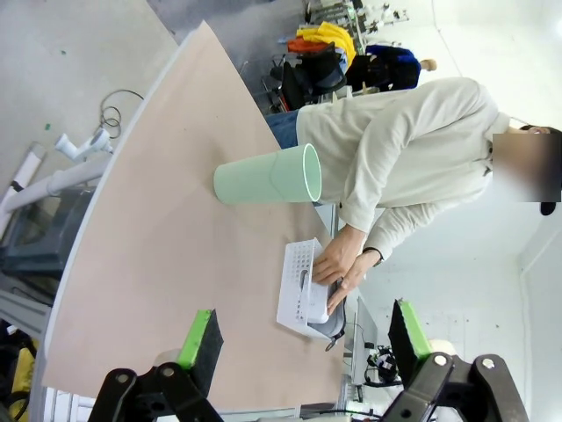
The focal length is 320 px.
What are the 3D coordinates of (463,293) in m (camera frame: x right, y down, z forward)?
(1.939, 0.732, 3.080)

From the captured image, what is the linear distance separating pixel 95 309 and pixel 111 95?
142.5cm

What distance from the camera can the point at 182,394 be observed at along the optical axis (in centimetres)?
8.2

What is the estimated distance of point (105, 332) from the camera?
0.289 meters

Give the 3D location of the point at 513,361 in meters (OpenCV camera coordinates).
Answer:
(2.355, 1.406, 2.500)

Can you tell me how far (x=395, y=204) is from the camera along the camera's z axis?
0.945m

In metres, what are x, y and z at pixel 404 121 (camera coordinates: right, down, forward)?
(0.283, -0.254, 0.705)

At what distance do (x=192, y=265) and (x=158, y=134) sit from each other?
0.191 metres

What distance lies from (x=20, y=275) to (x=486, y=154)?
1505 millimetres

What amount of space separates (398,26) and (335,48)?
11.483ft

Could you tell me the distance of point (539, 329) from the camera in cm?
227.8

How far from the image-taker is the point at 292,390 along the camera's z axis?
2.385 ft

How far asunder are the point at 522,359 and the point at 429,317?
3.900 ft

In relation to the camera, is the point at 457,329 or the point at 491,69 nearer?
the point at 457,329

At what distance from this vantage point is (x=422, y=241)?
121.25 inches

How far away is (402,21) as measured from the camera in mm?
4763

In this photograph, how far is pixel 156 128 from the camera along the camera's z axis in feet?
1.259

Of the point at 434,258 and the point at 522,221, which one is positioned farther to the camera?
the point at 434,258

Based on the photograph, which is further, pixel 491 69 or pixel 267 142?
pixel 491 69

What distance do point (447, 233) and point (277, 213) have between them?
2672mm

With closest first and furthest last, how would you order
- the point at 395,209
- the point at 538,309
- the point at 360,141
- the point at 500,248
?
the point at 360,141, the point at 395,209, the point at 538,309, the point at 500,248

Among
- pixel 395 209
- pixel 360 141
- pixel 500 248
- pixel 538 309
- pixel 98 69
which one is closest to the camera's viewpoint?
pixel 360 141

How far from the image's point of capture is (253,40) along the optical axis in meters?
2.740
